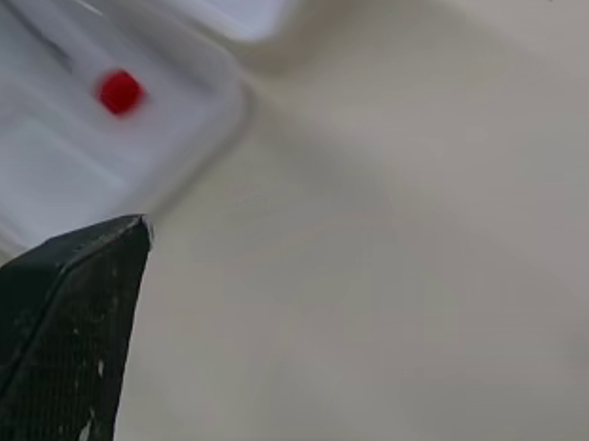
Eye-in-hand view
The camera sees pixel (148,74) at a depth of 252 mm.
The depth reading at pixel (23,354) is 67 mm.
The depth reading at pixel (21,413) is 67 mm.
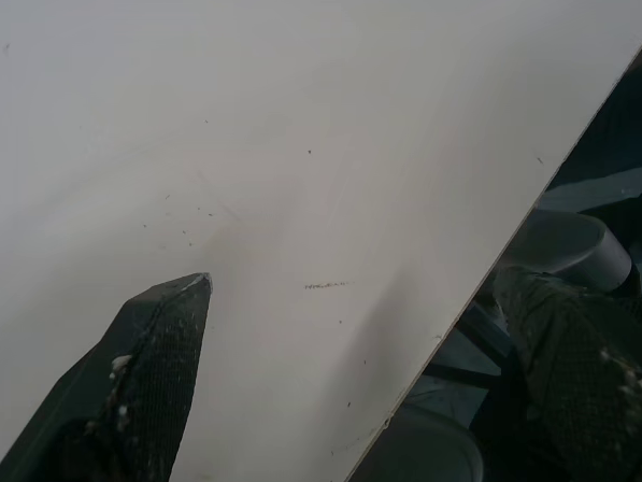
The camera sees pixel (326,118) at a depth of 173 mm.
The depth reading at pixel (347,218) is 159 mm.
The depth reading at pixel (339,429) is 130 mm.
